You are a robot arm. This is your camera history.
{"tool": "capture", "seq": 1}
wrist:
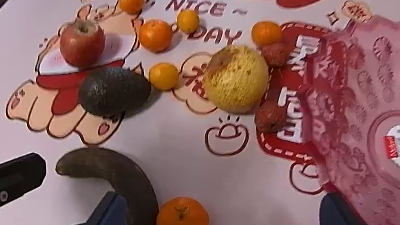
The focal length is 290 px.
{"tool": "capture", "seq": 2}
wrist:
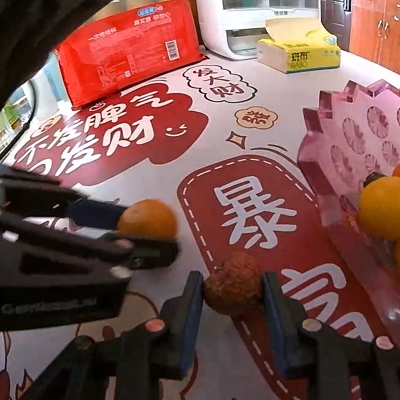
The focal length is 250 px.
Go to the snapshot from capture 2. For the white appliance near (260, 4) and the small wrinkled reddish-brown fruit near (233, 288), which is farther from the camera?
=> white appliance
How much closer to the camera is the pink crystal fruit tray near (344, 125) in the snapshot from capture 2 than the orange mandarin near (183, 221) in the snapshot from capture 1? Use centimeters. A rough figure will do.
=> 7
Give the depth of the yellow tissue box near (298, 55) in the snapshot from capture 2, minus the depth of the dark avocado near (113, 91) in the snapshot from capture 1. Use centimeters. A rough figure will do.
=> 5
